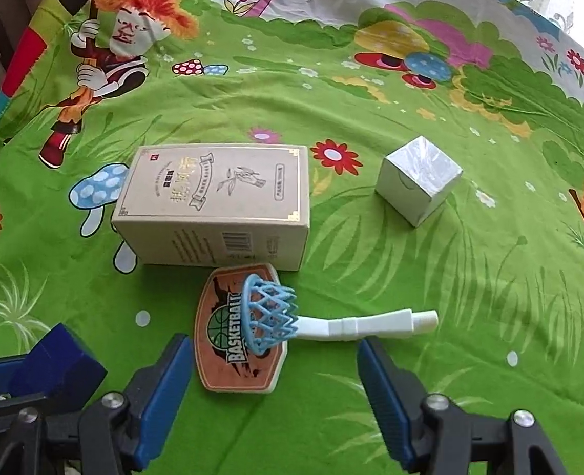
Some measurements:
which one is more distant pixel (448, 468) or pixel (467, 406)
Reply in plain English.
In this photo, of pixel (448, 468) and pixel (467, 406), the more distant one is pixel (467, 406).

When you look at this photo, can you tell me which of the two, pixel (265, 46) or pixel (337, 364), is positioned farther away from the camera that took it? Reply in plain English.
Of pixel (265, 46) and pixel (337, 364), the one farther from the camera is pixel (265, 46).

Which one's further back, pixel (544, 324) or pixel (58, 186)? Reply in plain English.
In terms of distance to the camera, between pixel (544, 324) and pixel (58, 186) the larger belongs to pixel (58, 186).

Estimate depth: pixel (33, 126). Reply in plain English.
The scene depth at pixel (33, 126) is 20.6 centimeters.

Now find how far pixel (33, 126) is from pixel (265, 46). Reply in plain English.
In the real scene, pixel (265, 46) and pixel (33, 126) are separated by 26.1 centimeters, point to point.

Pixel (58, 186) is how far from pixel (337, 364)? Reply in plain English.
Straight-line distance, pixel (337, 364) to pixel (58, 186): 23.9 centimeters.

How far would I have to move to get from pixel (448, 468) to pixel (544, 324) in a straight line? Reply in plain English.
Pixel (544, 324) lies at a distance from pixel (448, 468) of about 19.0 centimeters.

